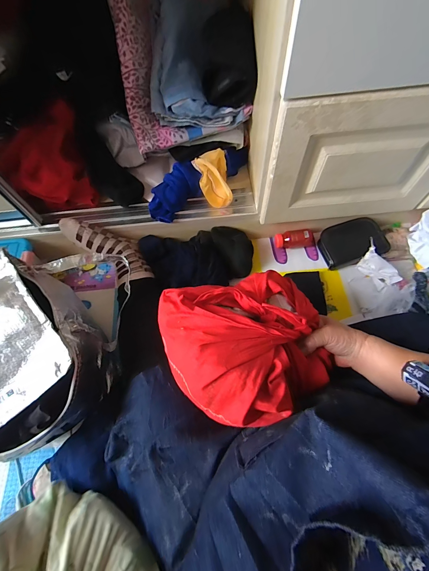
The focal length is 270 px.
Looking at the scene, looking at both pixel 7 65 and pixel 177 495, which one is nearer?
pixel 177 495

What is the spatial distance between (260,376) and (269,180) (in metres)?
0.393

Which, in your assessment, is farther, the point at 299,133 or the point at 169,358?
the point at 299,133

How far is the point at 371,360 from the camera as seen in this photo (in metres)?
0.417

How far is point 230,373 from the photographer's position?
1.193 feet

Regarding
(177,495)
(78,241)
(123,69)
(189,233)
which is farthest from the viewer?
(189,233)

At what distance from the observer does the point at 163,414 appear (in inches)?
17.16

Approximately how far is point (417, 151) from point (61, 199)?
77.2 centimetres

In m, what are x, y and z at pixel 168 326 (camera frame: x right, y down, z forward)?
(-0.070, 0.063, 0.409)

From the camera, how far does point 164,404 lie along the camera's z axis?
1.444 ft

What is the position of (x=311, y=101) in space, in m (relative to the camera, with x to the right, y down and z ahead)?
(0.149, -0.284, 0.418)

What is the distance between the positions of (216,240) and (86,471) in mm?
543

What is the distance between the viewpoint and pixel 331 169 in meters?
0.544

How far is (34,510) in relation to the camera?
427mm

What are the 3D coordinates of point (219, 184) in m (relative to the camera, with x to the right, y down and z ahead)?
(0.013, -0.237, 0.635)

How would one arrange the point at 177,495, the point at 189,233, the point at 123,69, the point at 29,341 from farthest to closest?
the point at 189,233
the point at 123,69
the point at 29,341
the point at 177,495

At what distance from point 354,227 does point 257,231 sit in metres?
0.244

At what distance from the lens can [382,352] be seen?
1.347ft

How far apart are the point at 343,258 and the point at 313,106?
393mm

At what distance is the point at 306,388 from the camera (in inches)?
16.48

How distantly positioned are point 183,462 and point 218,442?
2.28 inches

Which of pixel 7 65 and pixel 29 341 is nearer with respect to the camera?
pixel 29 341

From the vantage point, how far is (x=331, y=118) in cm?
44.3
